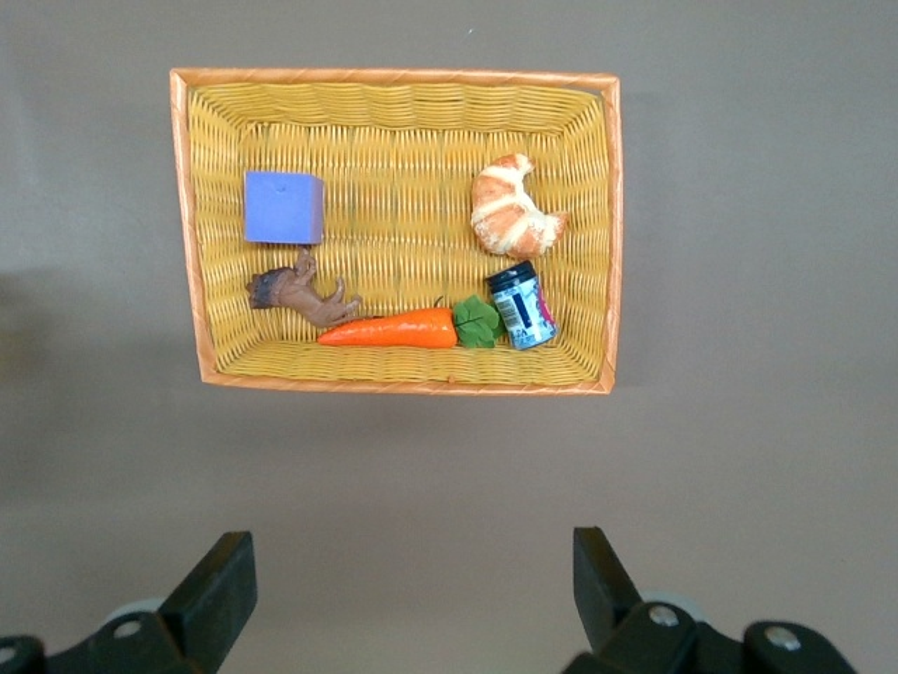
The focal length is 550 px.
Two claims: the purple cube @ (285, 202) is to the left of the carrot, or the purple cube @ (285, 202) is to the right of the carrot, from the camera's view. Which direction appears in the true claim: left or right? left
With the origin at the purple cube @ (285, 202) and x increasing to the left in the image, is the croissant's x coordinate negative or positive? negative
